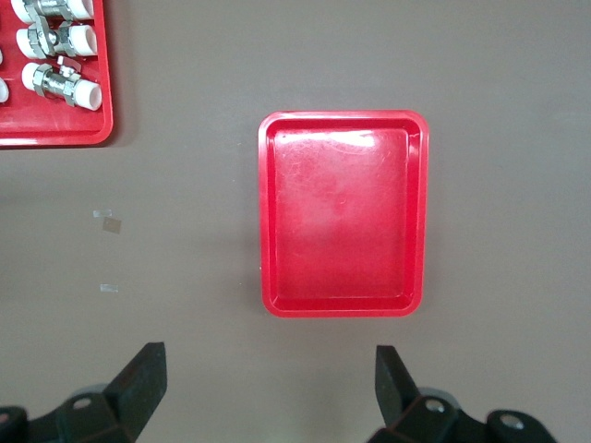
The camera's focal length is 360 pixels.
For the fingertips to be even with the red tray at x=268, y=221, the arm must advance 41.2 centimeters.
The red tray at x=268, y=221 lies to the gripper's left.
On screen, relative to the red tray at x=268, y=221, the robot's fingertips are lower.
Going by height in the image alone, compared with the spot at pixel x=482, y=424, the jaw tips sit higher.
